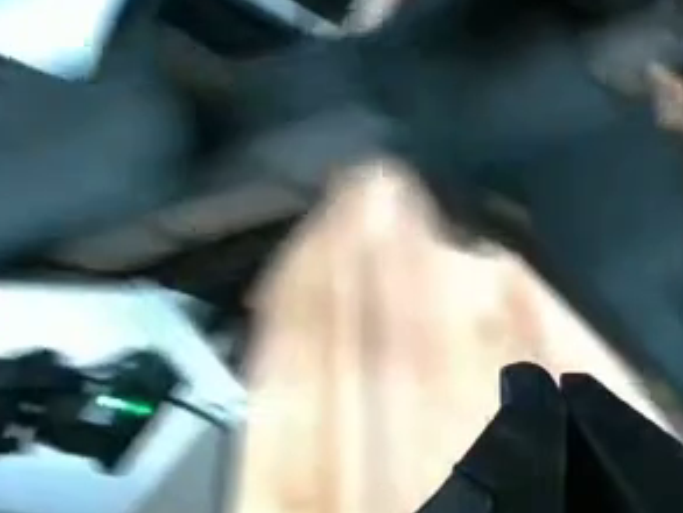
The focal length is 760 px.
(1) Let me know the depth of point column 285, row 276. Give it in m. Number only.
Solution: 0.553
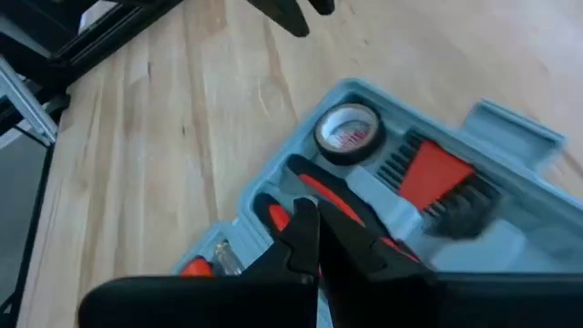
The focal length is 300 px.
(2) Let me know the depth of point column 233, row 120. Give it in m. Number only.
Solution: 0.272
